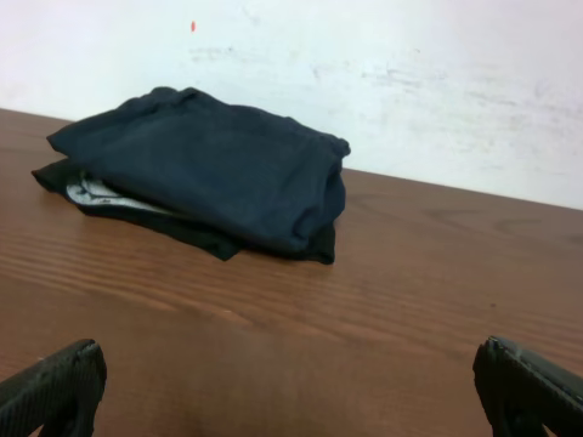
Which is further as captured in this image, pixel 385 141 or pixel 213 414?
pixel 385 141

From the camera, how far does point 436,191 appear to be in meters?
0.598

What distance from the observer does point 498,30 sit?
504mm

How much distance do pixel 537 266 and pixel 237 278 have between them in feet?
1.152

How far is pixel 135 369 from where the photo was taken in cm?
27.0

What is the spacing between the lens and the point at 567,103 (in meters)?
0.542

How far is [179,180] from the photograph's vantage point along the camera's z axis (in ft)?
1.133

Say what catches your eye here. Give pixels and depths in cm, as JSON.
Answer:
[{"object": "white wall", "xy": [447, 73], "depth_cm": 53.5}]

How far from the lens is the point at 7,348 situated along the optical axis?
0.268m

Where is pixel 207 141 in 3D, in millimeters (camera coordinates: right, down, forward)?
(-82, -75, 384)

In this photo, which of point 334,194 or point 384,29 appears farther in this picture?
point 384,29

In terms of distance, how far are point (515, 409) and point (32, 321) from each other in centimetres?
32.0

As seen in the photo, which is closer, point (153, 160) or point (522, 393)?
point (522, 393)

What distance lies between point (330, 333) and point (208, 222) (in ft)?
0.471

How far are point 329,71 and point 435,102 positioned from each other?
156 mm

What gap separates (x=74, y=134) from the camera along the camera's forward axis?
1.180ft

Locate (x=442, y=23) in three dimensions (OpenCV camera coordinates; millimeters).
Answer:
(195, -251, 505)

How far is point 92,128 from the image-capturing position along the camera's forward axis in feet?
1.225
